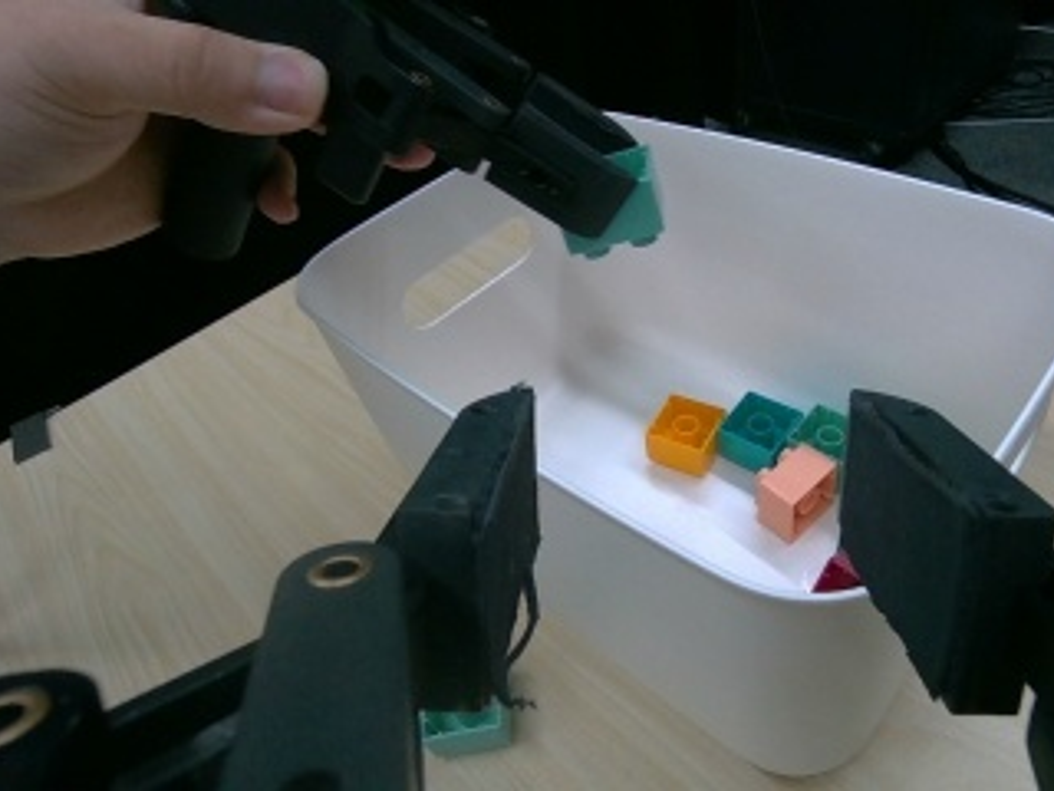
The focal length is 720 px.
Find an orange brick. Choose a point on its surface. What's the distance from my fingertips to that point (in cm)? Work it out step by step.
Where the fingertips would meet: at (684, 436), depth ≈ 11.2 cm
Orange brick: at (686, 433), depth ≈ 36.1 cm
Ahead = object depth - fingertip depth = 36.1 - 11.2 = 24.9 cm
Right of the fingertips ≈ 2.1 cm
Down from the fingertips ≈ 1.3 cm
Straight-line distance = √(ahead² + right² + down²) = √(24.9² + 2.1² + 1.3²) = 25.0 cm
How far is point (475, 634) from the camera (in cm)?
7.2
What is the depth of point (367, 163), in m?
0.18
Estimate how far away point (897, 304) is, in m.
0.31
